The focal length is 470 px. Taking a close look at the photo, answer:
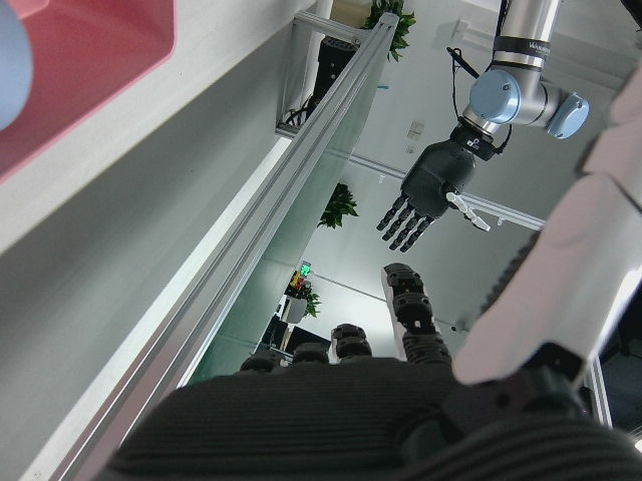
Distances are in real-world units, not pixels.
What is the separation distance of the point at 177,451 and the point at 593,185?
8.0cm

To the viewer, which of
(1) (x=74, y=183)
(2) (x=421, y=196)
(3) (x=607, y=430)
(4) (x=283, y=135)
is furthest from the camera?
(4) (x=283, y=135)

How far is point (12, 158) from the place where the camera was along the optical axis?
0.745 ft

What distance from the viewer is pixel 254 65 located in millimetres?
801

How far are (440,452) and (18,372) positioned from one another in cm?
50.4

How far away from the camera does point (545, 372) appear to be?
0.070 meters

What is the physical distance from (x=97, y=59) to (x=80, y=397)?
0.459 meters

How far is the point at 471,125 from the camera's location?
2.572 feet

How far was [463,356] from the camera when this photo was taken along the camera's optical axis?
0.080 metres

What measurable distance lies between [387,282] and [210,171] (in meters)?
0.605

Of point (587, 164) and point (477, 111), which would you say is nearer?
point (587, 164)

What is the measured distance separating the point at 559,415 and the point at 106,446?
295 mm

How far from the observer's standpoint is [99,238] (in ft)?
1.676

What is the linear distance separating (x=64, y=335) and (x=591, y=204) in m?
0.551

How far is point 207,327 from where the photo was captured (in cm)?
36.6

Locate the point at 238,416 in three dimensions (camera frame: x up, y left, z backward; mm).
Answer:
(-29, 14, -79)

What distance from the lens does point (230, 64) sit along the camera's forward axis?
69.2 centimetres

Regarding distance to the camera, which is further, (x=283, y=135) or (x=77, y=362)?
(x=283, y=135)

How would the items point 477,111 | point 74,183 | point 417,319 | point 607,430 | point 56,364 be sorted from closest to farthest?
point 607,430, point 417,319, point 74,183, point 56,364, point 477,111

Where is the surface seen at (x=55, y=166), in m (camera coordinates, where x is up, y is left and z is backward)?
(0.067, 0.230, -0.400)

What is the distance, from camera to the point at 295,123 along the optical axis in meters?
1.137

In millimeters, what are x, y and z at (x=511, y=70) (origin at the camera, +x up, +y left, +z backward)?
(251, -273, -673)

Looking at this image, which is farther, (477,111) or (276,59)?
(276,59)
